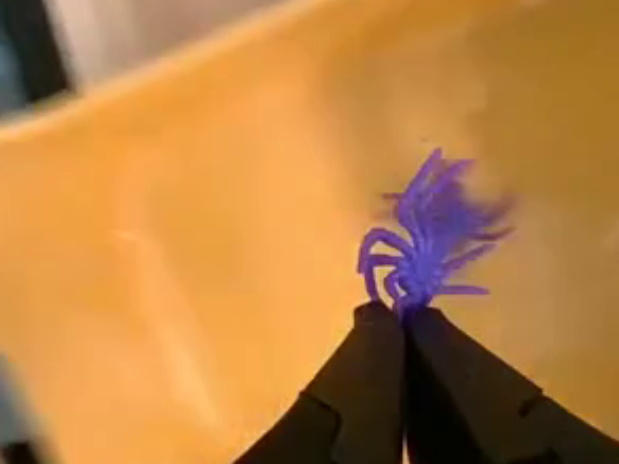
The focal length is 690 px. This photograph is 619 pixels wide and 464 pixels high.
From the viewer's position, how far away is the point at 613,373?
171 millimetres

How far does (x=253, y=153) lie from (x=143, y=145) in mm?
34

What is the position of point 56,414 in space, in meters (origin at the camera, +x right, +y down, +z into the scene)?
(-0.066, 0.047, 0.183)

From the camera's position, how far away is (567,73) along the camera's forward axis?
0.15 m

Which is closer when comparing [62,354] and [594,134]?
[594,134]

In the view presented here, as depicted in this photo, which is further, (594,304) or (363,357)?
(594,304)

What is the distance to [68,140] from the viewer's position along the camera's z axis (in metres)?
0.18

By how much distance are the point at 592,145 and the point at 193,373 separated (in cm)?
13.2

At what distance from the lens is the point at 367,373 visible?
7.9cm

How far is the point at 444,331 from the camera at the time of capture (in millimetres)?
93

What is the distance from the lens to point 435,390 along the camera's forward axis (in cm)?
8.0

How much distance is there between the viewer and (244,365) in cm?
20.8

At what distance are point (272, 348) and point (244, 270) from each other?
0.03 metres

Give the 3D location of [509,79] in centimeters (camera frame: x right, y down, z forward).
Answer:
(4.8, -3.6, 16.0)

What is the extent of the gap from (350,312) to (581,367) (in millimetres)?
63

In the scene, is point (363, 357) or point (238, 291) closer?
point (363, 357)

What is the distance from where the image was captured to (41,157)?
0.578 ft

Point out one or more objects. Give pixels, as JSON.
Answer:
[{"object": "small purple plastic spider", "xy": [429, 236]}]
